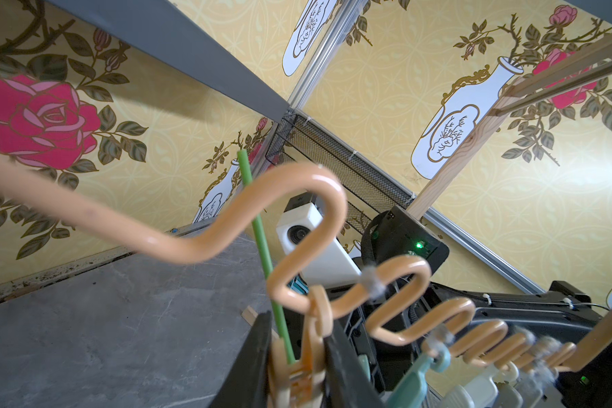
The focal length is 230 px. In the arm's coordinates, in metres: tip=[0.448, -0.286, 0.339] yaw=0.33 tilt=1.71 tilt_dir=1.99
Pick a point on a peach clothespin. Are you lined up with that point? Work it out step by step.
Peach clothespin: at (305, 367)
Spot straight below the gripper: below the image
Gap right in the image ≈ 0.003 m
Gap up in the image ≈ -0.018 m, ignoring height (the point only appears above the landing spot because of the viewpoint)
Image right, in the arm's axes = (cos(yaw), sin(yaw)) = (cos(0.33), sin(0.33)) = (0.946, 0.324)
Image up, in the arm's axes = (-sin(yaw), cos(yaw)) = (-0.324, 0.946)
Move = gap right × image right + gap up × image up = 0.003 × (0.946, 0.324) + (-0.018) × (-0.324, 0.946) = (0.009, -0.016) m
Goal = tip + move = (0.448, -0.286) + (0.009, -0.016) = (0.457, -0.302) m
Distance to move = √(0.009² + (-0.016)²) = 0.018 m
Lined up (within 0.02 m)? 0.018 < 0.02, so yes
